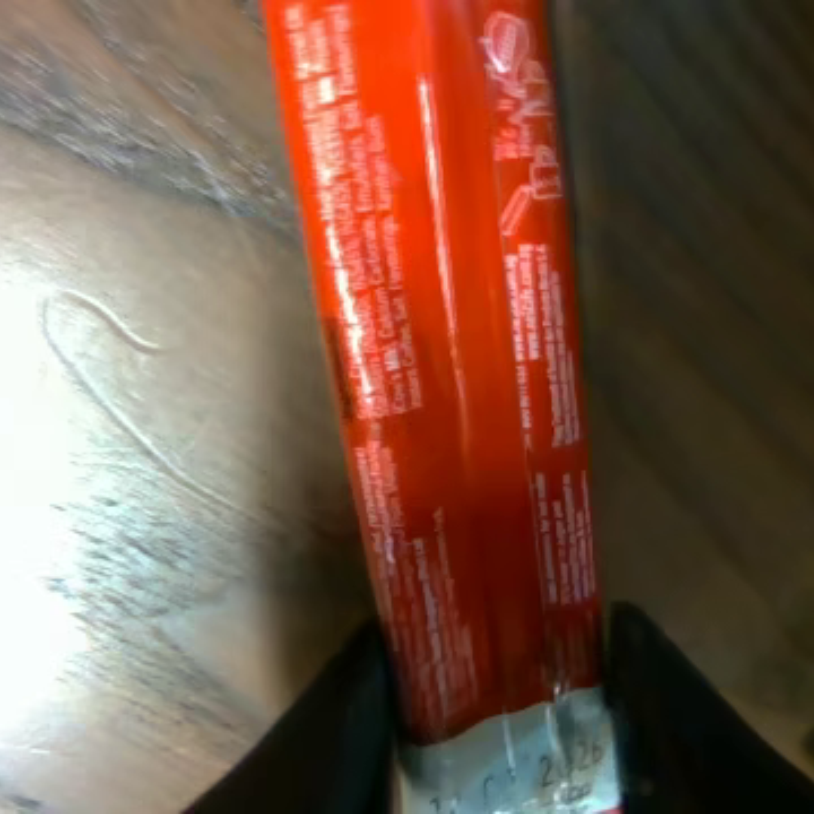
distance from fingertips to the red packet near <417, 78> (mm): 71
